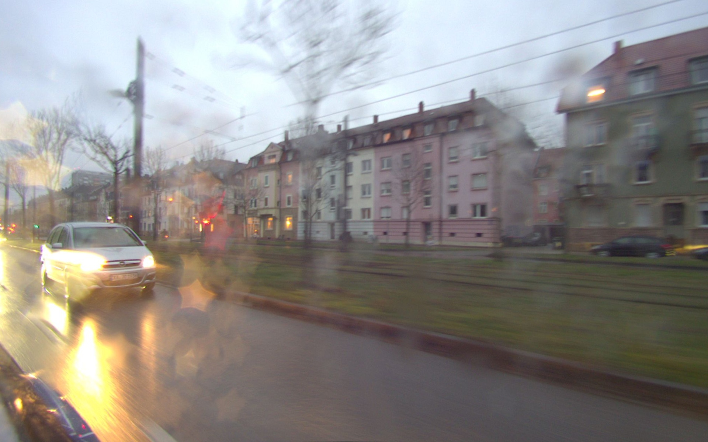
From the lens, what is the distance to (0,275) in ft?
39.0

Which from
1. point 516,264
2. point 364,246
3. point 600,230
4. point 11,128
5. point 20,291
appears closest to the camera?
point 20,291

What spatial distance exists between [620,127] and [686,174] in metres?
5.73

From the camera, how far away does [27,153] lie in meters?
24.4

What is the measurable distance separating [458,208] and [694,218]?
837 inches

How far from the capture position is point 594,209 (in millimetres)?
31436

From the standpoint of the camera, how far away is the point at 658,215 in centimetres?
2849

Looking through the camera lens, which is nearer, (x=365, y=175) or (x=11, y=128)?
(x=11, y=128)

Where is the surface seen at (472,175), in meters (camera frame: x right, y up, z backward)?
(13.04, 4.55, -38.52)

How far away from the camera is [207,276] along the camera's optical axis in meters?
10.0

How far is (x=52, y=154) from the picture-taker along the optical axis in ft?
80.3

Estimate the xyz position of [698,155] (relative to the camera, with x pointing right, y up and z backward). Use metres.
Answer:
(25.79, 4.56, -27.07)

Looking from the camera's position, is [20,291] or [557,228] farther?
[557,228]

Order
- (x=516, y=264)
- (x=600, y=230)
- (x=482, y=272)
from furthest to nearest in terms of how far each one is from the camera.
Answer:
(x=600, y=230)
(x=516, y=264)
(x=482, y=272)

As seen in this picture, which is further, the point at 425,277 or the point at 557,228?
the point at 557,228

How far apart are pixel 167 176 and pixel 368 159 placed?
24.3 meters

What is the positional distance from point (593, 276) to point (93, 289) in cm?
1298

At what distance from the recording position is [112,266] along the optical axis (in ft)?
27.3

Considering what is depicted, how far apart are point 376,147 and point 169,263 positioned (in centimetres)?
3604

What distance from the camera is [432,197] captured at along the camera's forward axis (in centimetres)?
4114

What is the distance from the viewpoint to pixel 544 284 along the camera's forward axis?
8.95m

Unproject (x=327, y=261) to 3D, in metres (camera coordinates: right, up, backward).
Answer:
(-0.89, -1.74, -15.69)

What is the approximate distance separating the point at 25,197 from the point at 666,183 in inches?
2134
